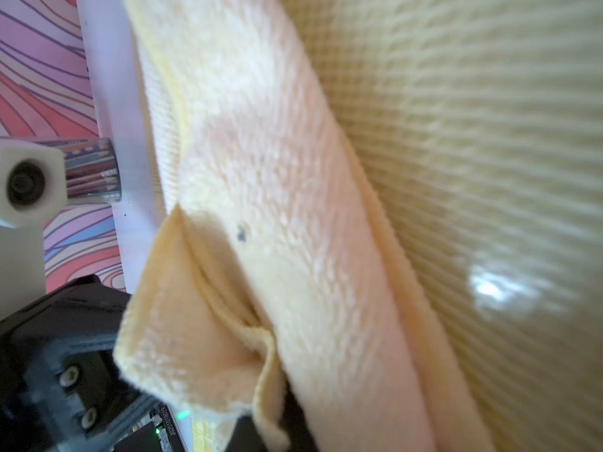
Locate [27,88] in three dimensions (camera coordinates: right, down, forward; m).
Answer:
(-0.396, -0.186, 0.336)

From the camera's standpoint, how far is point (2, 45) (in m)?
0.309

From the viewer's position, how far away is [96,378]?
0.118 metres

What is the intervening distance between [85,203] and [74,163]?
52 mm

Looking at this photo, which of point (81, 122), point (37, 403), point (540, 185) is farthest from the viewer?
point (81, 122)

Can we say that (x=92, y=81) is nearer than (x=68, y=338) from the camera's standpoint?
No

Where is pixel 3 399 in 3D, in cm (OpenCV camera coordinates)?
(-12.0, 6.5, 9.3)

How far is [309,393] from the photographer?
0.066 m

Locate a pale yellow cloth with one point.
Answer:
(263,196)

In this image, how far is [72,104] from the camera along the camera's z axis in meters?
0.372

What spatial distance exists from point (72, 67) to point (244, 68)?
497 mm

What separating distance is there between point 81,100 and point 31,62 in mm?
64

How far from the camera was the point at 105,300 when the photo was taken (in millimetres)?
126

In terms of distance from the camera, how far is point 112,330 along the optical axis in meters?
0.110

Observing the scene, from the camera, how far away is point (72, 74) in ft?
1.184

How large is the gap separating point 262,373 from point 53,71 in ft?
1.703

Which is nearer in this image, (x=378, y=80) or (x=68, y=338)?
(x=378, y=80)

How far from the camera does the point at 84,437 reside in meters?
0.111
